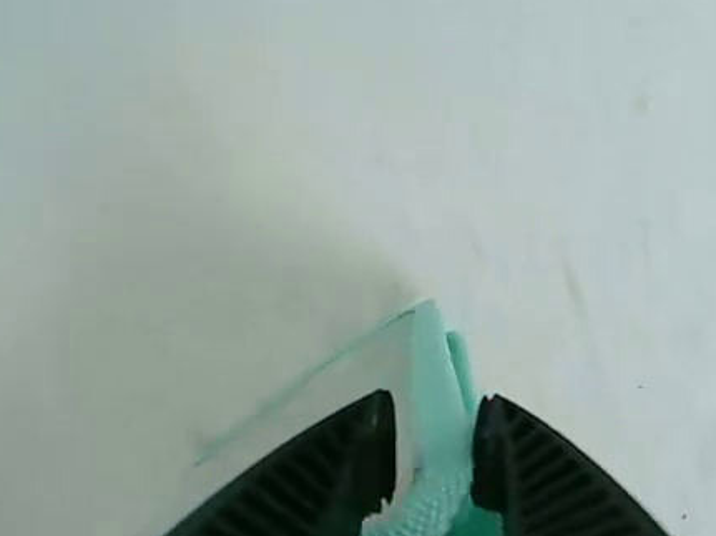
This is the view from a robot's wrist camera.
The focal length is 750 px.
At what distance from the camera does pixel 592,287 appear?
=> 27.9 centimeters.
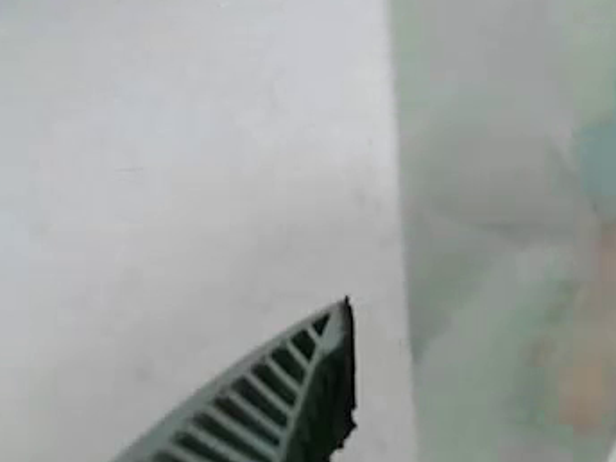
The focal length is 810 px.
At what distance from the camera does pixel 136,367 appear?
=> 26.2 centimeters.
